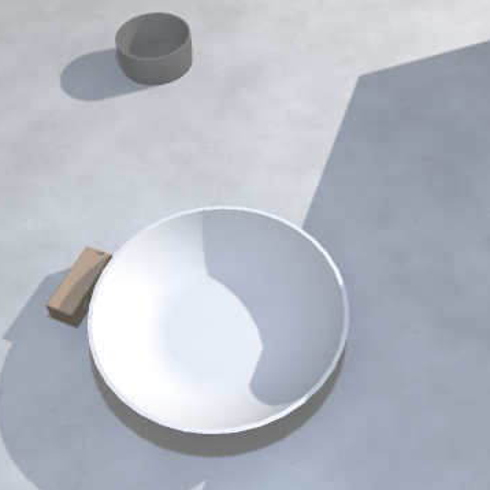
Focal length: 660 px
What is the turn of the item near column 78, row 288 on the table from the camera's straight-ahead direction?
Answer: 26 deg
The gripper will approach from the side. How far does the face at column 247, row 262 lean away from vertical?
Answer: 59 deg
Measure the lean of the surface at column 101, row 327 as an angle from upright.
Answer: 36 deg
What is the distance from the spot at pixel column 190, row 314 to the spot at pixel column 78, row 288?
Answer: 8.3 centimetres
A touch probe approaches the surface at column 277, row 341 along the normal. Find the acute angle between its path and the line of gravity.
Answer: 0 deg
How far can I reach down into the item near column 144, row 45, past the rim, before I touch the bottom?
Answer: 2.7 centimetres
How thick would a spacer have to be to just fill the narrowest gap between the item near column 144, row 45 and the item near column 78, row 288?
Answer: 20.1 centimetres
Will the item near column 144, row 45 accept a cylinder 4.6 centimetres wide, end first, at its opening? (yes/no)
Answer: yes
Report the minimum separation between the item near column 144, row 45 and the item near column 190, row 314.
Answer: 18.6 centimetres
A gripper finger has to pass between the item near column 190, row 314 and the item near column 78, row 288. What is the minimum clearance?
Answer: 1.8 centimetres
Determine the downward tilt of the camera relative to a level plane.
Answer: 54 deg
